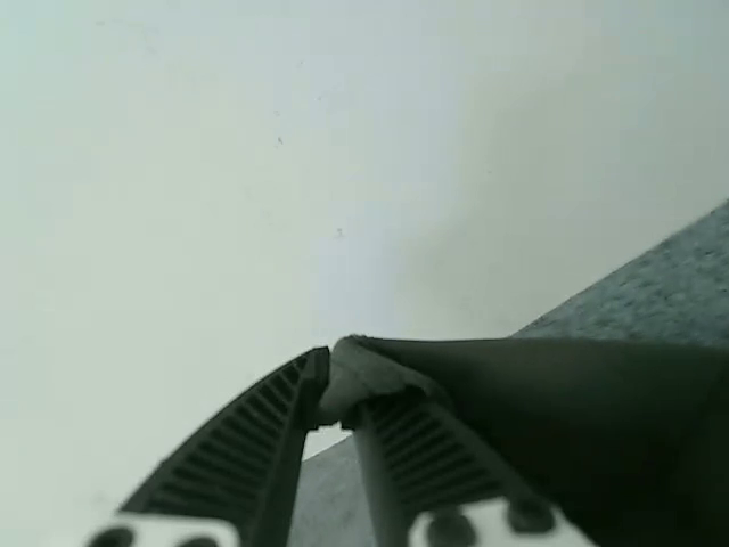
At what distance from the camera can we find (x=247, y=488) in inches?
3.35

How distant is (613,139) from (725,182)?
7.8 centimetres

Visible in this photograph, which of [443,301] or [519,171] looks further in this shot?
[443,301]

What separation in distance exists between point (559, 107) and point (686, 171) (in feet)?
0.28

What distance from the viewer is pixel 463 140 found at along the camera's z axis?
0.26 meters

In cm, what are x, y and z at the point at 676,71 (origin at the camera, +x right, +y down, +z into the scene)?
(15.4, -10.0, 25.2)

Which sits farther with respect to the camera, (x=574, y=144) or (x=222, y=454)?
(x=574, y=144)

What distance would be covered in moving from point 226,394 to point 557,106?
25.1 centimetres

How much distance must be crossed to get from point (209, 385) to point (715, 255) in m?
0.30

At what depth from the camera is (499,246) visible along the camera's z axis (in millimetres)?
287

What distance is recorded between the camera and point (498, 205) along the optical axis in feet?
0.90

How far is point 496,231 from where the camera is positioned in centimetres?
28.2

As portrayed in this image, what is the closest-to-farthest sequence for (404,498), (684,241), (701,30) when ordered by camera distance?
(404,498) → (701,30) → (684,241)

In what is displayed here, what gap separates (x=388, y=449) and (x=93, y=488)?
33.5 cm

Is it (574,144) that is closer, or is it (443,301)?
(574,144)

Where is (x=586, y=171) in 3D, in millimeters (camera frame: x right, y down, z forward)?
(118, -54, 271)

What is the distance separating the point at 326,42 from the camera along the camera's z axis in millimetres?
238

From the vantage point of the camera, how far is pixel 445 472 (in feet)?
0.29

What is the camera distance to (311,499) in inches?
12.66

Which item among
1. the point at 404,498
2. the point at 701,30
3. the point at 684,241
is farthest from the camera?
the point at 684,241

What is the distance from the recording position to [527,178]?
26.9cm

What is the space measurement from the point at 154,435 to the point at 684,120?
0.36m

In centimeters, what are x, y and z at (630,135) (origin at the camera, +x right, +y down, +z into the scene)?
(13.8, -7.2, 26.5)
